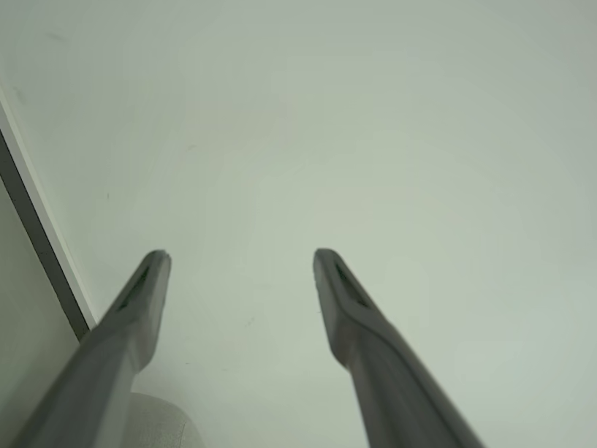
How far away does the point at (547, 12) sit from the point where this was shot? 0.583 m
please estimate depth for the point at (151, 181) 0.635 m
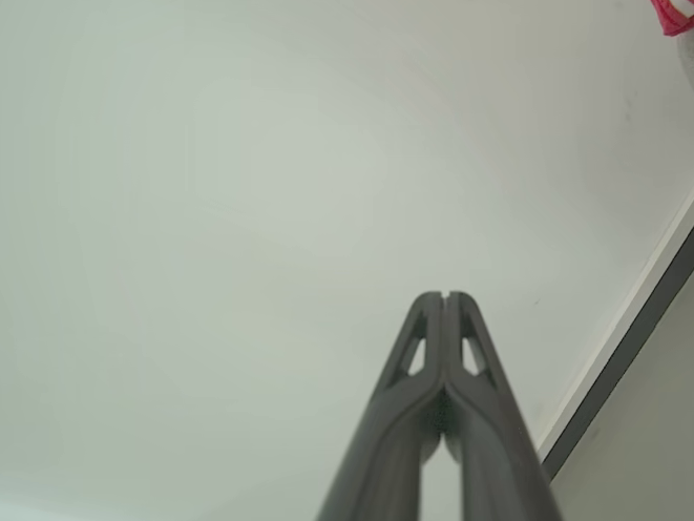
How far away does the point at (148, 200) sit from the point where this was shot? 0.701 m
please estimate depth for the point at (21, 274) 0.767 m
